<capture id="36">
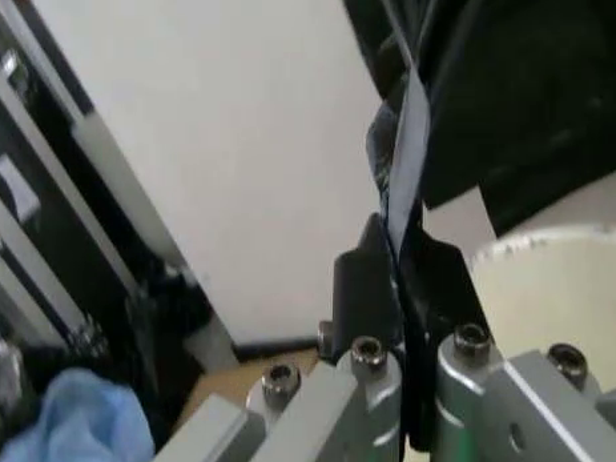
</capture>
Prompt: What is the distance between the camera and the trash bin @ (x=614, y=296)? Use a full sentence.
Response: The camera is separated from the trash bin @ (x=614, y=296) by 0.289 m.

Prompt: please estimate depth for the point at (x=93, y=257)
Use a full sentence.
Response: Looking through the camera, the point at (x=93, y=257) is about 1.189 m away.

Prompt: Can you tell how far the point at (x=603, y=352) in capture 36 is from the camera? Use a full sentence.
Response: Looking through the camera, the point at (x=603, y=352) in capture 36 is about 0.308 m away.

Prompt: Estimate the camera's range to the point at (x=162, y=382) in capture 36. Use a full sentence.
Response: Looking through the camera, the point at (x=162, y=382) in capture 36 is about 0.935 m away.

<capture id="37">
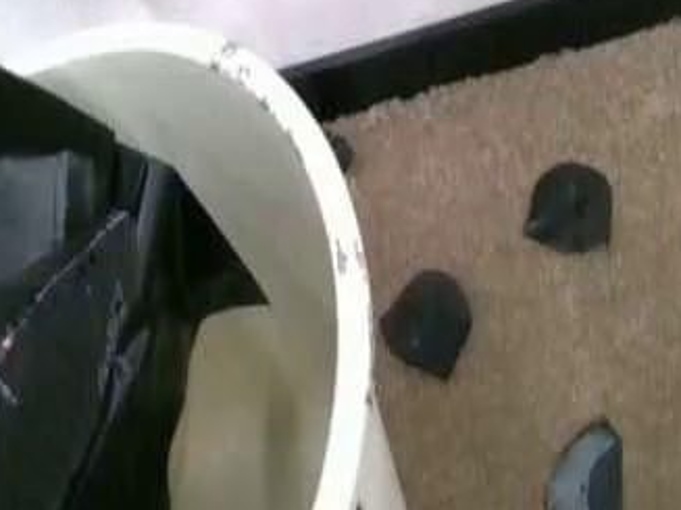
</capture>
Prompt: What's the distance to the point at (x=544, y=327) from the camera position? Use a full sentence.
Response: The distance between the lens and the point at (x=544, y=327) is 0.478 m.

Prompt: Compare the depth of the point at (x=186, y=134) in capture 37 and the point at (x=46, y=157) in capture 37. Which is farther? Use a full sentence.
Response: As for the point at (x=186, y=134) in capture 37 and the point at (x=46, y=157) in capture 37, the farther away is the point at (x=186, y=134) in capture 37.

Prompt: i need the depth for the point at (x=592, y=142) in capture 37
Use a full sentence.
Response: The point at (x=592, y=142) in capture 37 lies at roughly 0.525 m from the camera.

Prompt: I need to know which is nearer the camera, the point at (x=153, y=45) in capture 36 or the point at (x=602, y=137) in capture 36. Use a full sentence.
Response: Measured from the camera, the closer of the point at (x=153, y=45) in capture 36 and the point at (x=602, y=137) in capture 36 is the point at (x=602, y=137) in capture 36.

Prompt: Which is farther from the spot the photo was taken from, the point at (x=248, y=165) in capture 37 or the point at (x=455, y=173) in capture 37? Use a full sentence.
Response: Given the point at (x=248, y=165) in capture 37 and the point at (x=455, y=173) in capture 37, the farther one from the lens is the point at (x=455, y=173) in capture 37.

